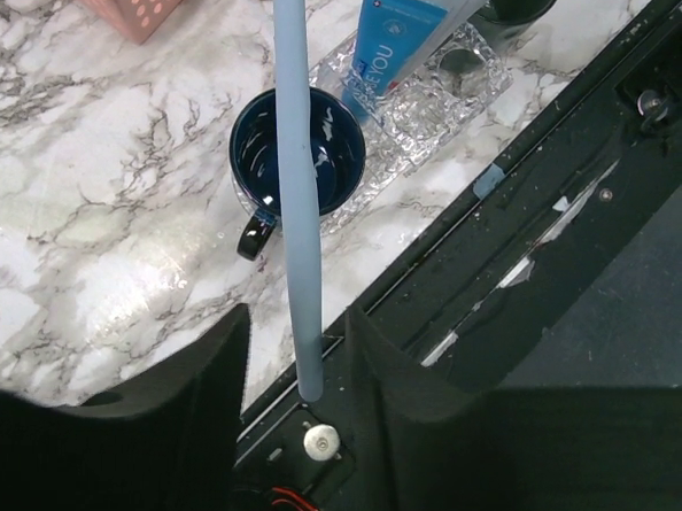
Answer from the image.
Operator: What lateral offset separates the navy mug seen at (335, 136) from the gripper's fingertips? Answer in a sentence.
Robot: The left-right offset of the navy mug seen at (335, 136) with respect to the end effector is 2.0 centimeters right.
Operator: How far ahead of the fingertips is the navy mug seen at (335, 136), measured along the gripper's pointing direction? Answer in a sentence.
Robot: The axial distance from the jaws to the navy mug seen at (335, 136) is 19.8 centimeters.
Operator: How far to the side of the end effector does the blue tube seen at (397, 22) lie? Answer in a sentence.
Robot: The sideways correction needed to align the end effector with the blue tube seen at (397, 22) is 5.2 centimeters right.
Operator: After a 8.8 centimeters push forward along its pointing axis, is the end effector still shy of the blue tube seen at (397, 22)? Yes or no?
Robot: yes
